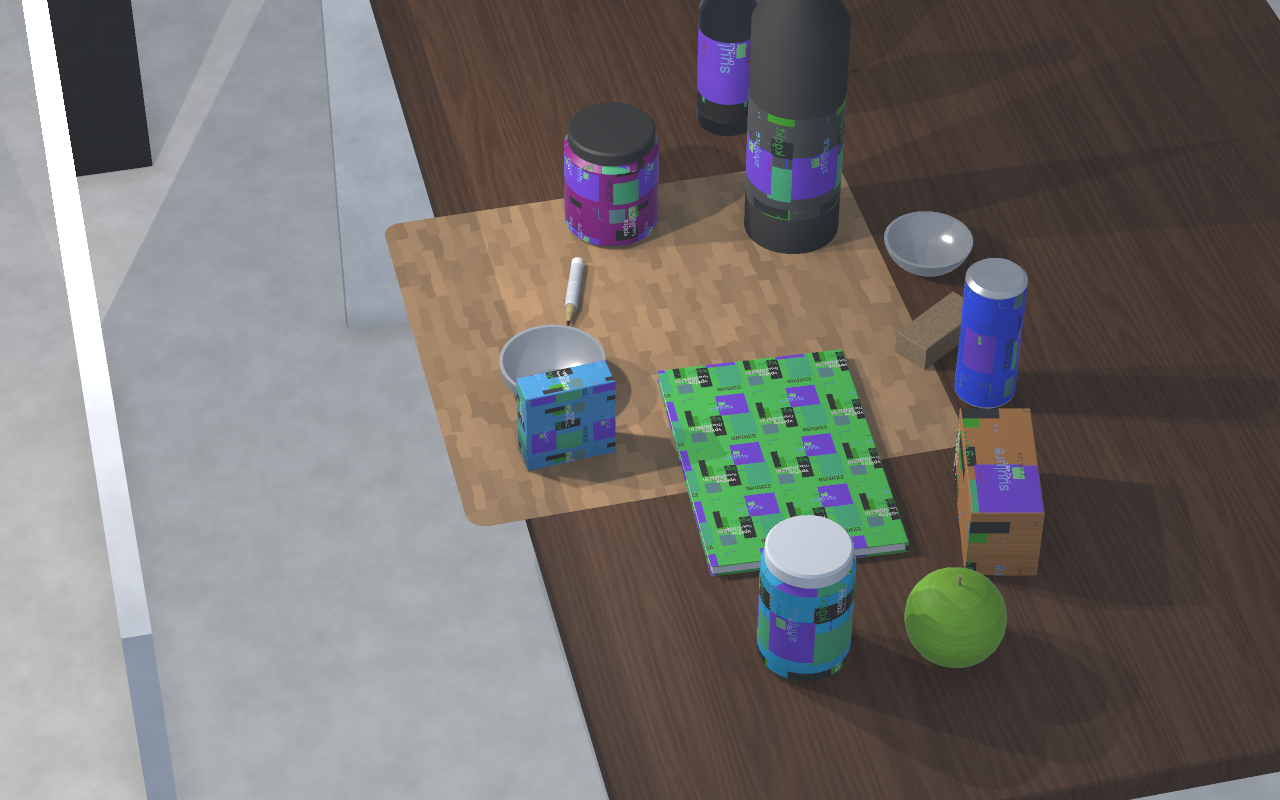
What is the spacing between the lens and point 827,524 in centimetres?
238.2

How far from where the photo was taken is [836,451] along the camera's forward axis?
2602 mm

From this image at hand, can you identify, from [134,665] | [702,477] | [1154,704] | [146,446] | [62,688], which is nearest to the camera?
[134,665]

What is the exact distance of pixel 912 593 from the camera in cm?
241.9

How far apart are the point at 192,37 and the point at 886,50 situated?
5.284 feet

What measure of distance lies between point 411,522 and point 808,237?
999 millimetres

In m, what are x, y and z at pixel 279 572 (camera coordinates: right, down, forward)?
(-0.425, 0.203, 3.593)

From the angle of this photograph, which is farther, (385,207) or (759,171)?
(385,207)

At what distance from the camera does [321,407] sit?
3.804 m

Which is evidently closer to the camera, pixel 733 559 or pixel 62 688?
pixel 733 559

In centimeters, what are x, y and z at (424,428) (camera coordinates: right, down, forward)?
(-26.7, 3.5, 377.7)

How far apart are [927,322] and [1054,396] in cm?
13.1

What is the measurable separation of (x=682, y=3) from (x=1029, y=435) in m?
0.775

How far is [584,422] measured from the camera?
8.470ft

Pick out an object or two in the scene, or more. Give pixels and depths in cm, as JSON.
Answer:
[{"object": "box", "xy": [931, 332], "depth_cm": 269.7}]

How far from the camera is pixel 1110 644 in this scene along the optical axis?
2455 mm

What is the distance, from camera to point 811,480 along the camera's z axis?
2.576 metres

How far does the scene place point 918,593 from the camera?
2409 millimetres
